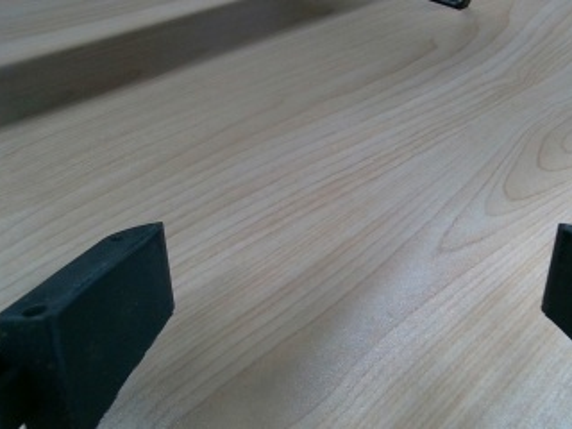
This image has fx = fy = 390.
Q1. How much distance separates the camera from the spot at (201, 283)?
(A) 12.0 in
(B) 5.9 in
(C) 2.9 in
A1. B

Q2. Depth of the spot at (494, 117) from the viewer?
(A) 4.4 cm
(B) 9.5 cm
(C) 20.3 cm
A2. C

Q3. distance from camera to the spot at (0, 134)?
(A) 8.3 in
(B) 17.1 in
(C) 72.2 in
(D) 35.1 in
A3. A

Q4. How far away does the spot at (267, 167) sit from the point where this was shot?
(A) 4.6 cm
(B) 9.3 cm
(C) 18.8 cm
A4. C

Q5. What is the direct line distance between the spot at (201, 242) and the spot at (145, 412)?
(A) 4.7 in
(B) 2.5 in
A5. B

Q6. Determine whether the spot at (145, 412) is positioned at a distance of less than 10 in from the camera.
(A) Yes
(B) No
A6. A

